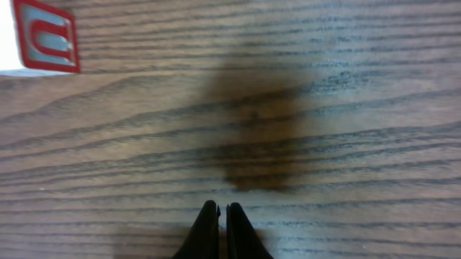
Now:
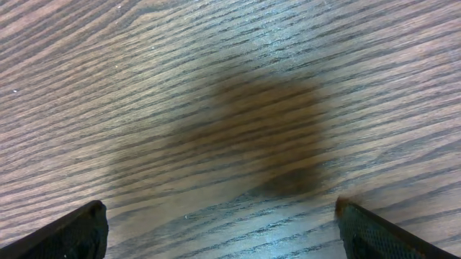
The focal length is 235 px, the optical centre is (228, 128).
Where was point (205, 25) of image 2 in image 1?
out of view
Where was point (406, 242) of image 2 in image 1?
on the gripper
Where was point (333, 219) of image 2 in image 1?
moved
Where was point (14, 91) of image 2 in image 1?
out of view
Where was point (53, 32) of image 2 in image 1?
out of view
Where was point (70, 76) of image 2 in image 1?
out of view
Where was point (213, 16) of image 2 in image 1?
out of view
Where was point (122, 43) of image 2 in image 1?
out of view
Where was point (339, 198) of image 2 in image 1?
moved
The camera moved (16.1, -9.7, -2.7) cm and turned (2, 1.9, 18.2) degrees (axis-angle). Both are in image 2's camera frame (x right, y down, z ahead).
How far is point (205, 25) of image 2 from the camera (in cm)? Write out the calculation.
Match in image 1: out of view, so can't triangulate
Depth ≈ 9.6 cm
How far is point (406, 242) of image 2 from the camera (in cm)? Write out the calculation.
Match in image 1: it moves with the camera, so can't triangulate
Depth ≈ 6.2 cm
